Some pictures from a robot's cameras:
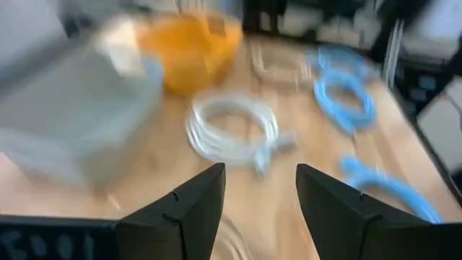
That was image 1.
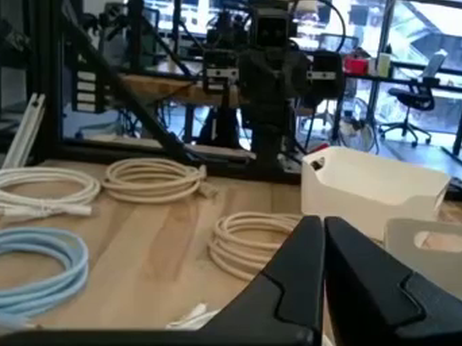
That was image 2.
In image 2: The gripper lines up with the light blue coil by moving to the left.
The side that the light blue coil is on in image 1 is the right.
